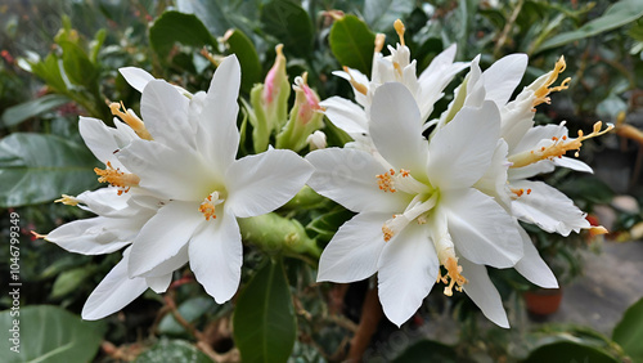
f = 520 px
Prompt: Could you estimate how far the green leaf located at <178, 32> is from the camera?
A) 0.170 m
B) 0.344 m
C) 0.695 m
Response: B) 0.344 m

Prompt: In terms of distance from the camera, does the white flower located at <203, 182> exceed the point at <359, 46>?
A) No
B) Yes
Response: A) No

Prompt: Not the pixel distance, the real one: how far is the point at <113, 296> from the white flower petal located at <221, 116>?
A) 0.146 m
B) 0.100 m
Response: B) 0.100 m

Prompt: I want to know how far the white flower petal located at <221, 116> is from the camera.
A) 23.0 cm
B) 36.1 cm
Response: A) 23.0 cm

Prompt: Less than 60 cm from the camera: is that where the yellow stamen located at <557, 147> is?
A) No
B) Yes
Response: B) Yes

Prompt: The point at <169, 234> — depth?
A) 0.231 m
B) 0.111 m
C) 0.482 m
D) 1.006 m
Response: A) 0.231 m

